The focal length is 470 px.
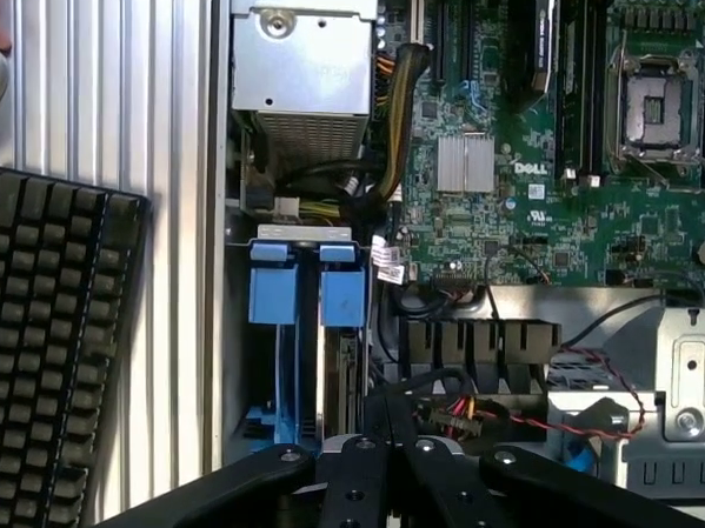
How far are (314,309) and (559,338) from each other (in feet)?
0.524

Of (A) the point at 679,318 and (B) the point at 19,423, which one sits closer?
(A) the point at 679,318

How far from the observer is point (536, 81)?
0.302 meters

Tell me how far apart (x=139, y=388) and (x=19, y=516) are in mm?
119

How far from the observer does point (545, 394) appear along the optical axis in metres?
0.290

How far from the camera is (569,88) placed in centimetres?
35.5

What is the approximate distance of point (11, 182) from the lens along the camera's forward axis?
337mm

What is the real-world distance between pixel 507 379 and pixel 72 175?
0.365 meters

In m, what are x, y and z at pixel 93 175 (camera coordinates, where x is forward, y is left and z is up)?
(0.374, 0.211, 0.072)

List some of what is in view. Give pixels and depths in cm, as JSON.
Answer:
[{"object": "black keyboard", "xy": [47, 359], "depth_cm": 33.8}]

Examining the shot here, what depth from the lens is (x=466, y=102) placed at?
367mm

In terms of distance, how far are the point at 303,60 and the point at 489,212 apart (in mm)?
210

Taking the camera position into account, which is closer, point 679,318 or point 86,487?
point 679,318

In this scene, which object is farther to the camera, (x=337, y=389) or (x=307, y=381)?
(x=307, y=381)

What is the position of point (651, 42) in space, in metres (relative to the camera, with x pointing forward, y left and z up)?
(0.374, -0.242, 0.179)

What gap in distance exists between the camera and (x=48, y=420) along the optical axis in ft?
1.126

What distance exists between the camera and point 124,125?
0.376 m

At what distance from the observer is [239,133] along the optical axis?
0.774 feet
